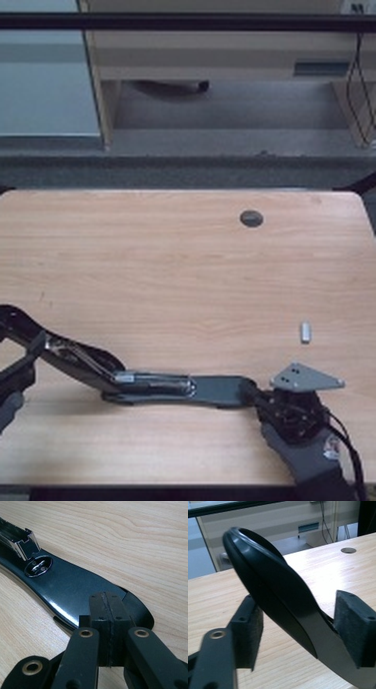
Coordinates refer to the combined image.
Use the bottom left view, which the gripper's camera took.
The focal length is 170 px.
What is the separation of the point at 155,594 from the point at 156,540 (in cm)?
7.0

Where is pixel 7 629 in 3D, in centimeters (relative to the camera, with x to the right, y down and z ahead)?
(-7.2, 2.9, 13.8)

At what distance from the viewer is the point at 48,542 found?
0.676 feet

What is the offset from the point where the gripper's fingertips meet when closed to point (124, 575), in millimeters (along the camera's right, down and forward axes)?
(22, -24, 42)

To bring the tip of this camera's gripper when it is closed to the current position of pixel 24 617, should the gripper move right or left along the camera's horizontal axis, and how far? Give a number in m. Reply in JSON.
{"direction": "left", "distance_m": 0.064}

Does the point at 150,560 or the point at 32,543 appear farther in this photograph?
the point at 150,560

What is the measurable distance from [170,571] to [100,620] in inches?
4.18

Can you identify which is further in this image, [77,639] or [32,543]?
[32,543]

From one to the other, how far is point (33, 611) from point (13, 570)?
0.155ft

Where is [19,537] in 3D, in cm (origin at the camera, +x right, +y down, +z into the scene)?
(-6.1, -4.7, 13.5)

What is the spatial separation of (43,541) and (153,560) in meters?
0.132

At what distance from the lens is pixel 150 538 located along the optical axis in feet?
0.592

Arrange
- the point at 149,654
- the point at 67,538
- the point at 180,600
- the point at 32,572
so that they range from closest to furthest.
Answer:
the point at 149,654 → the point at 180,600 → the point at 32,572 → the point at 67,538

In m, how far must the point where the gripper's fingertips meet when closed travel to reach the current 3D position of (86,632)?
0.046

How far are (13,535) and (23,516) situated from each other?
0.148m

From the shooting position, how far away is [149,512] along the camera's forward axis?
0.213 m

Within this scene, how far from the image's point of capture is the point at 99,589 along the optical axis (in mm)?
130

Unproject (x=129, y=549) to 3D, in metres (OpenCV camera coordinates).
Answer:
(0.036, -0.046, 0.175)

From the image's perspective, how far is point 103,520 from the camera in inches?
8.51

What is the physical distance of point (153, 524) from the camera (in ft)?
0.639

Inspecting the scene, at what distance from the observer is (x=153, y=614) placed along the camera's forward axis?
12.8cm

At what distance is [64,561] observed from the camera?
157mm

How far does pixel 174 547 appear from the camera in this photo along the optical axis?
0.167 meters

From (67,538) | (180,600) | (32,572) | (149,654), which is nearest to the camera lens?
(149,654)

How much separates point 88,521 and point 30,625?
0.502 feet

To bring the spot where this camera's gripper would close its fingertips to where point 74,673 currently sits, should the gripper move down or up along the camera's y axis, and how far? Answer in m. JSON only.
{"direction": "down", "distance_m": 0.016}

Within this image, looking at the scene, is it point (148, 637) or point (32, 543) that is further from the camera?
point (32, 543)
